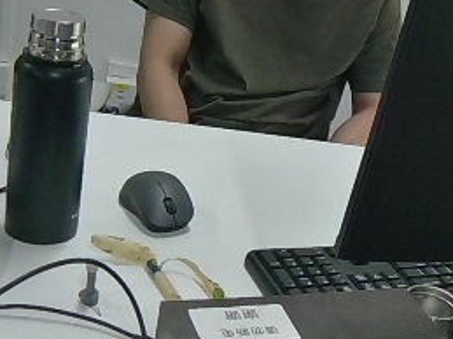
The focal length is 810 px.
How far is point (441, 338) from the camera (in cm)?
68.0
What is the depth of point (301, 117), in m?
1.54
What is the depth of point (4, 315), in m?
0.69
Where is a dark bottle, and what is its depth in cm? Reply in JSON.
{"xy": [53, 76], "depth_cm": 74.0}
